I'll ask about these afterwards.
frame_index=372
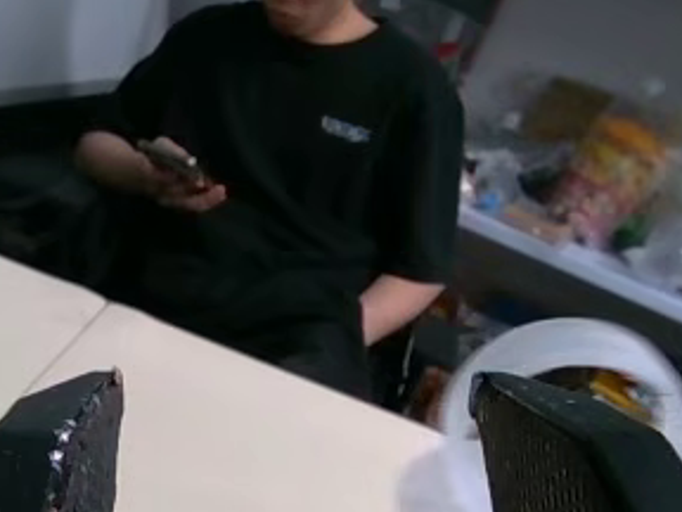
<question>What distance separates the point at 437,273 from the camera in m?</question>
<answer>About 1.28 m.</answer>
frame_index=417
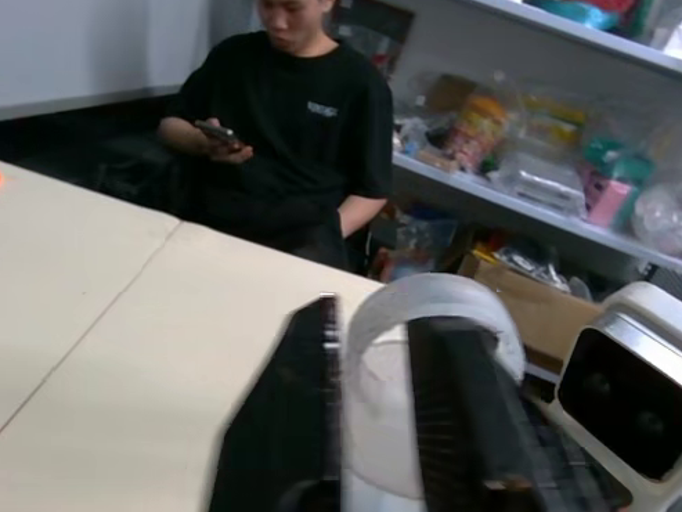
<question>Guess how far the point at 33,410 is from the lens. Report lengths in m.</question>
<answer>About 0.37 m.</answer>
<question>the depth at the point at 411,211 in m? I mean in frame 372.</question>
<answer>About 1.27 m.</answer>
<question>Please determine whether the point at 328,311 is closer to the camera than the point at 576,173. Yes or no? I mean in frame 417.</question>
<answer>Yes.</answer>
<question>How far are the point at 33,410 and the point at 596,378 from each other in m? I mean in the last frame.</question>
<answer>About 0.36 m.</answer>
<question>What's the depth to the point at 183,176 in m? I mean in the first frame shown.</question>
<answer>About 1.09 m.</answer>
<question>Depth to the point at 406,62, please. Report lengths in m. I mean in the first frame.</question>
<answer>About 1.29 m.</answer>
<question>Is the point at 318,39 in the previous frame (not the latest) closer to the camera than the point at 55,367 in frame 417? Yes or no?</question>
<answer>No.</answer>
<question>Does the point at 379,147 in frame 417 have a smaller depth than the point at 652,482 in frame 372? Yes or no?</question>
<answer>No.</answer>
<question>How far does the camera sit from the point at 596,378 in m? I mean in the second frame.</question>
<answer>About 0.17 m.</answer>
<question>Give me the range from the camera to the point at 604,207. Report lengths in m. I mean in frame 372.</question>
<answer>About 1.70 m.</answer>
